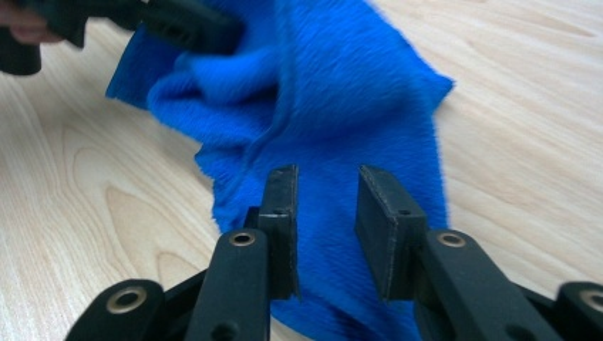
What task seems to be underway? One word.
Folding

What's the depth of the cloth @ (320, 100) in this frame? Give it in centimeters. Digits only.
13.8

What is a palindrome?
A palindrome is a word or phrase that reads the same forwards and backwards.

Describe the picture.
A black gripper is over a crumpled blue cloth on a light wood-grain surface, with another dark device near the top left.

